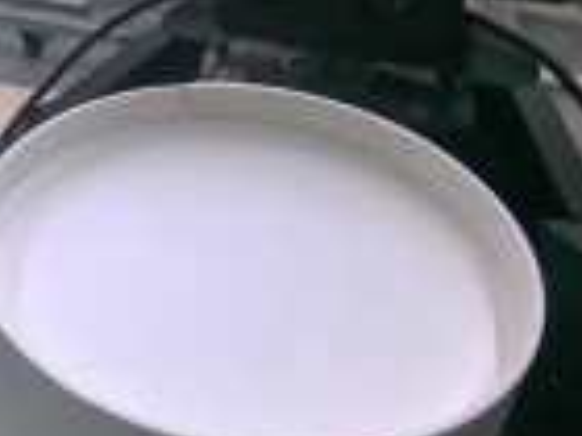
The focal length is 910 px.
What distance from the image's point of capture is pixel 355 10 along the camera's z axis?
156 mm

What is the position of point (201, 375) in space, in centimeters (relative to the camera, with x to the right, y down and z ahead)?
(-0.7, 1.3, 7.4)

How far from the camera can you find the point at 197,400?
7.2cm

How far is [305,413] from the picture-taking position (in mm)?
74

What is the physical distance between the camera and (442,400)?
0.255ft

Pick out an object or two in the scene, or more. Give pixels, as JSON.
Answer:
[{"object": "cup", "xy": [239, 321]}]

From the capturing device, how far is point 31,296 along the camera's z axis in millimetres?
77

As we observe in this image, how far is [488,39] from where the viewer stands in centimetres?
18.4

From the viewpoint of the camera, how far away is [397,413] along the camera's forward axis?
7.6 centimetres

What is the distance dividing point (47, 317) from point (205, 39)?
0.111 m

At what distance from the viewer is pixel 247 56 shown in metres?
0.175

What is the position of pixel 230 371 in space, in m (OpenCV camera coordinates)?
(-0.005, 0.013, 0.075)
